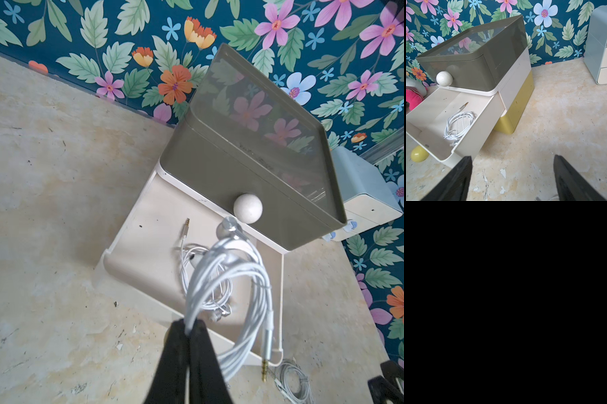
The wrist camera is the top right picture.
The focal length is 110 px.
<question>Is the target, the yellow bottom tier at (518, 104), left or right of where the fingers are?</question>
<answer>right</answer>
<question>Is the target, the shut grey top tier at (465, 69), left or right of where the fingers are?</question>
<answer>left</answer>
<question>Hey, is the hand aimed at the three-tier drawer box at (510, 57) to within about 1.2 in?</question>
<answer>no</answer>
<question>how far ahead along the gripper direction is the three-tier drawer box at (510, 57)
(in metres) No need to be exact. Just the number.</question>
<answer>0.20</answer>
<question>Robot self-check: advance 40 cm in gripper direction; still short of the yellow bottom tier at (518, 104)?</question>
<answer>no</answer>
